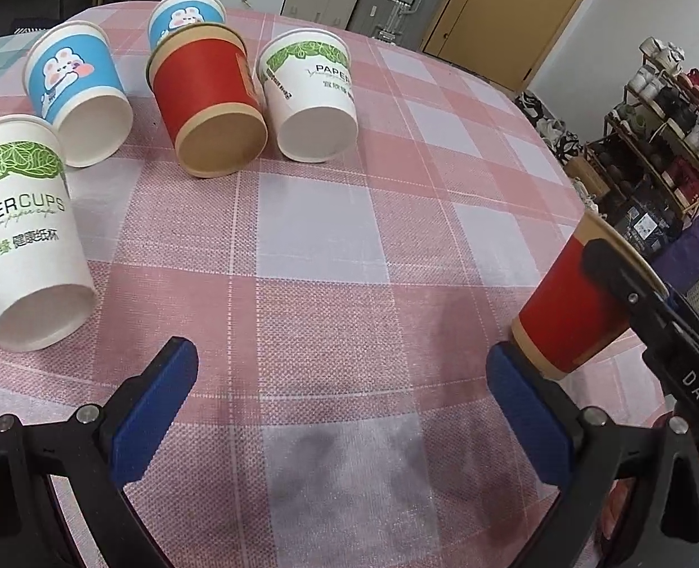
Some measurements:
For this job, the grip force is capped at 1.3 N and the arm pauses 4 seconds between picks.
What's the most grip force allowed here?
The grip force is capped at 1.3 N.
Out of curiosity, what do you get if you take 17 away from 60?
43
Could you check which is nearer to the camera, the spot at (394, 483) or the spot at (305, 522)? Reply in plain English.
The spot at (394, 483) and the spot at (305, 522) differ in depth, and the closer of them is the spot at (305, 522).
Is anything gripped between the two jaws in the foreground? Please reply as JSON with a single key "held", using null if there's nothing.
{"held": null}
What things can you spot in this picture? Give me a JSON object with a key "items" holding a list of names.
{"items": ["red paper cups", "white paper cups with green leaves", "blue paper cups with a rabbit", "tablecloth", "gripper jaws", "shoe rack", "shoes", "door"]}
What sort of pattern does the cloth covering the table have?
The tablecloth has a pink and white checked pattern.
